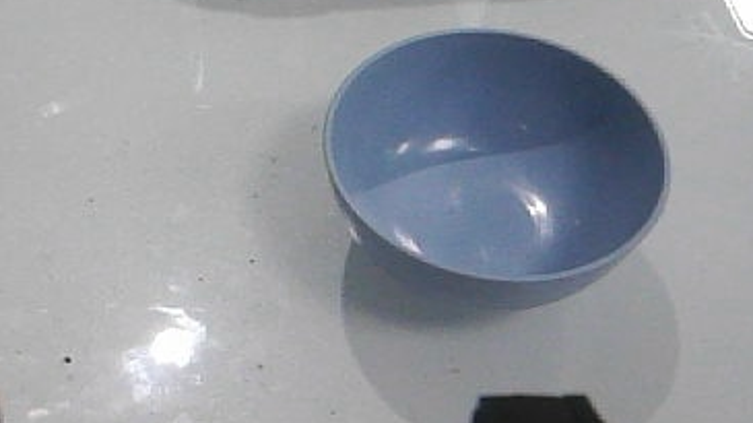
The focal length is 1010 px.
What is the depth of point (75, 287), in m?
0.431
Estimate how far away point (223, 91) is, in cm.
50.1
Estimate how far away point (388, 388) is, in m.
0.399
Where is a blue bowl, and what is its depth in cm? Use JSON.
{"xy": [500, 172], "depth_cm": 45.9}
